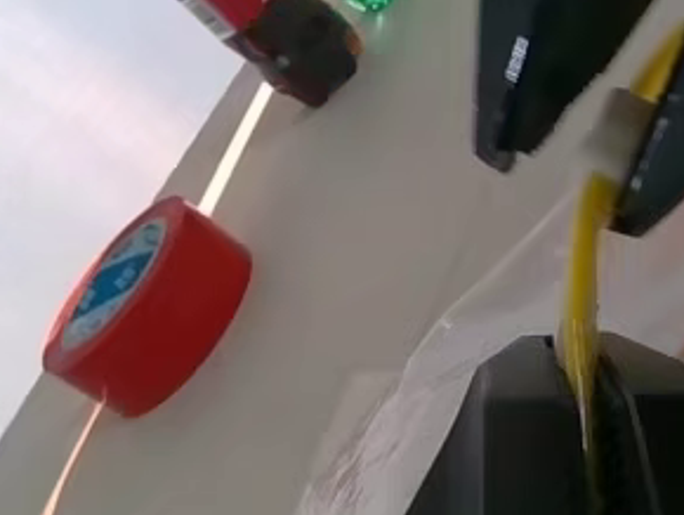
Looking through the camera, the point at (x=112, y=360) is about 45 cm away.
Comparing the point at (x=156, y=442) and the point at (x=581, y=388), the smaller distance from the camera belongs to the point at (x=581, y=388).
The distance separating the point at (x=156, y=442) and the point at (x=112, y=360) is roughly 5 cm.
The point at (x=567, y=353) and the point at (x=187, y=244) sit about 40 cm from each other.
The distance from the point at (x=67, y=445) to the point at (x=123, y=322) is 11 cm.
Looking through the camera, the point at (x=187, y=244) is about 47 cm away.
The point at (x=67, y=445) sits 53 cm from the camera.
